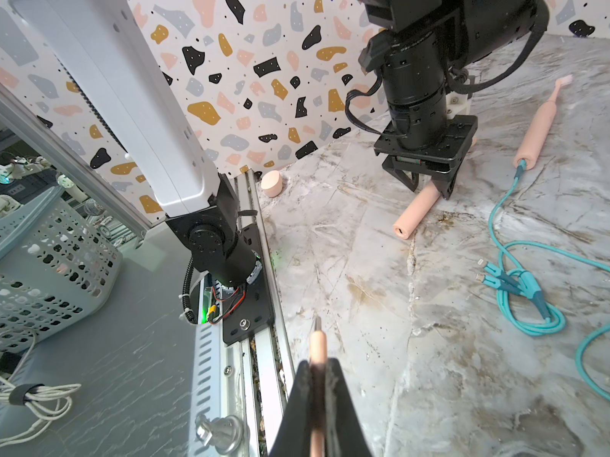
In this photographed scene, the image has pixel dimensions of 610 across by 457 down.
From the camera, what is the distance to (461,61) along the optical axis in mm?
227

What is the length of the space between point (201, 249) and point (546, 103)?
1.719 feet

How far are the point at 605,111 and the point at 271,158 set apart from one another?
59.4 cm

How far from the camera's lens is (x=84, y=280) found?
47.5cm

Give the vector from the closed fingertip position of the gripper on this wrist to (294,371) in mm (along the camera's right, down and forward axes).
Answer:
(-17, 97, 188)

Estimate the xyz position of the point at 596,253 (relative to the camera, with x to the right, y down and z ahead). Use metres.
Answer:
(0.285, 0.023, 0.234)

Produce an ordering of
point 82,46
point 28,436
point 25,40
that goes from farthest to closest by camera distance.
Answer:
point 25,40 > point 28,436 > point 82,46

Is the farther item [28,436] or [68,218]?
[68,218]

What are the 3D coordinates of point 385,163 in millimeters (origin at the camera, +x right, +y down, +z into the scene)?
(109, -82, 339)

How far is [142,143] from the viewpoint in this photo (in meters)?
0.242

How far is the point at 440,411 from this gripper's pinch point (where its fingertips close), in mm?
184

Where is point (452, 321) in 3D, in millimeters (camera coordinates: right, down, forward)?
(148, 87, 250)

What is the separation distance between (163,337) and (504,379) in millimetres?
419

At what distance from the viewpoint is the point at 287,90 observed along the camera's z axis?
1.875ft

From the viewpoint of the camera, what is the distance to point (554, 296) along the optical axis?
22.7 centimetres

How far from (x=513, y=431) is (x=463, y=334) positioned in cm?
7.2

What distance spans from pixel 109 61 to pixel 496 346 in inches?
15.20

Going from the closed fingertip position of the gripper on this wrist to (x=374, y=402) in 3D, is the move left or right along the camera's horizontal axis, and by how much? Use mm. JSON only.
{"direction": "right", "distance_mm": 58}

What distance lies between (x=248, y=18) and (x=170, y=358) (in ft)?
1.823

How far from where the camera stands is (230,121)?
580 millimetres

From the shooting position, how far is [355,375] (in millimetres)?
255

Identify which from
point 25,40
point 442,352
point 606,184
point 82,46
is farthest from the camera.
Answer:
point 25,40

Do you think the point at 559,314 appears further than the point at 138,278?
No

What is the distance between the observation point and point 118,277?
55.4 centimetres

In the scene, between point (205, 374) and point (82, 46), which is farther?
point (205, 374)

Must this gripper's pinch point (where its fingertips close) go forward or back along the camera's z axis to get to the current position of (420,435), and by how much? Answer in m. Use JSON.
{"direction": "forward", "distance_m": 0.111}

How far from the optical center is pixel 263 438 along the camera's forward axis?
0.255 meters
